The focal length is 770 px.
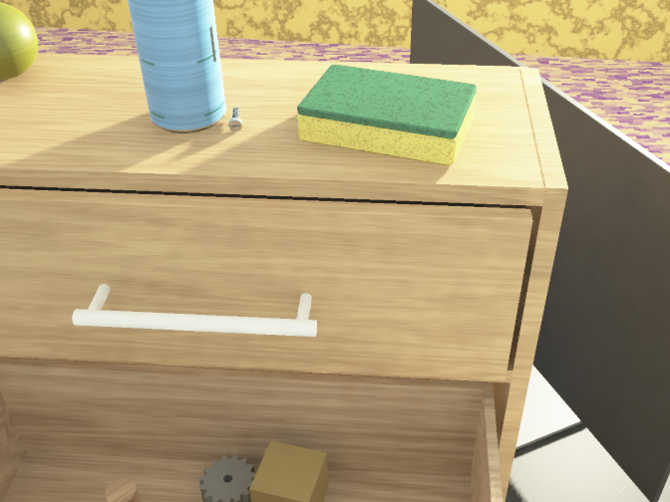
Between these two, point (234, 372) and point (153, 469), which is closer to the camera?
point (234, 372)

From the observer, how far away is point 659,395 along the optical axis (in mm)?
711

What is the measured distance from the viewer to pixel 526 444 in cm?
93.4

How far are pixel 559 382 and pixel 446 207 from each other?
461 mm

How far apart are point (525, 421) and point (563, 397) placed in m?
0.102

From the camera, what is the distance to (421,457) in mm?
686

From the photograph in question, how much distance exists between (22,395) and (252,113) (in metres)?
0.334

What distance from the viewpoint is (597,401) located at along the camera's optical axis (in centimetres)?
80.9

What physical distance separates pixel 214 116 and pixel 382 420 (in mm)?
296

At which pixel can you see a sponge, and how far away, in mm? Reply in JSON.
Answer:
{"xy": [388, 114], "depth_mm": 498}

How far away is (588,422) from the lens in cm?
83.6

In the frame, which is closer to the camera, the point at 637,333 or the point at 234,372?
the point at 234,372

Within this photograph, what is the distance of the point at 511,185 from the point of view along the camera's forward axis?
0.478m

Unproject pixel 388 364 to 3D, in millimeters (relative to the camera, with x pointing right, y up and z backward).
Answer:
(40, -84, -570)

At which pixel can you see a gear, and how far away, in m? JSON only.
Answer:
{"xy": [227, 480], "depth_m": 0.688}

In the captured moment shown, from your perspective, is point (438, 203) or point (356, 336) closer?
point (356, 336)

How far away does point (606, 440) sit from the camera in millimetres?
813

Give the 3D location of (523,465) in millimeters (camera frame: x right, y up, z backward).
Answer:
(227, -259, -923)

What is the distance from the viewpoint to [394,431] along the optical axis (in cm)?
66.7
